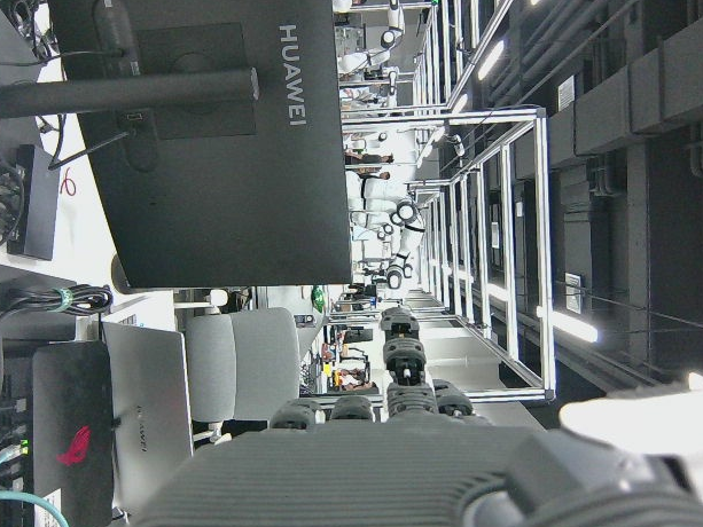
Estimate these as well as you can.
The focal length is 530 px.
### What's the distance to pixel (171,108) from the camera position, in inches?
I'd say 24.7 in.

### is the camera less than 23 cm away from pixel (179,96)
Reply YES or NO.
NO.

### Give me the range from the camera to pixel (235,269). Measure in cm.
Maybe 70.8 cm.

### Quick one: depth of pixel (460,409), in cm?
That's 18.5 cm.

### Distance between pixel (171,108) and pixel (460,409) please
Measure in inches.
approx 22.0 in

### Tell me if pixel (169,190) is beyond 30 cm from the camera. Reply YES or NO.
YES.

